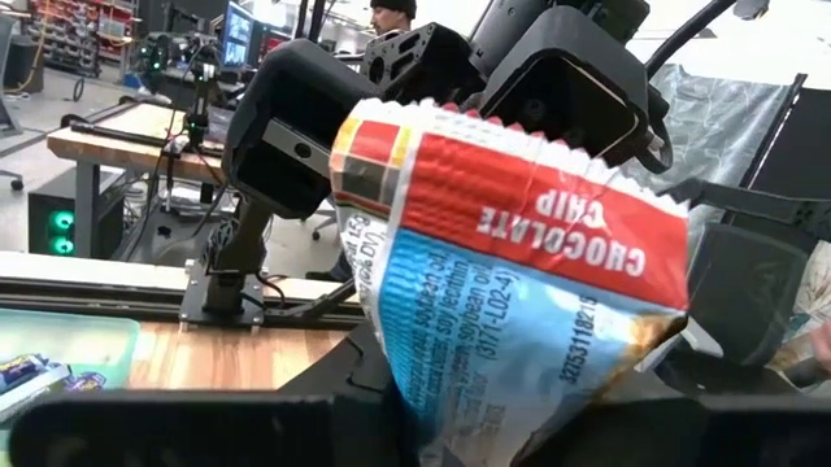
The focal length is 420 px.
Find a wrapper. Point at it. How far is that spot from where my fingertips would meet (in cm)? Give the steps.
Where the fingertips would meet: pixel (457, 310), depth ≈ 11.0 cm
Wrapper: pixel (523, 292), depth ≈ 5.4 cm
Ahead = object depth − fingertip depth = 5.4 − 11.0 = -5.6 cm
Right of the fingertips ≈ 0.3 cm
Down from the fingertips ≈ -1.2 cm
Straight-line distance = √(ahead² + right² + down²) = √((-5.6)² + 0.3² + (-1.2)²) = 5.7 cm
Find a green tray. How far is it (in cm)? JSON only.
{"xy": [87, 343], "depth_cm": 56.0}
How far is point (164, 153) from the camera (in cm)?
155.1
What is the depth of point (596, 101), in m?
0.15
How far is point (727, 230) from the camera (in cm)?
124.6
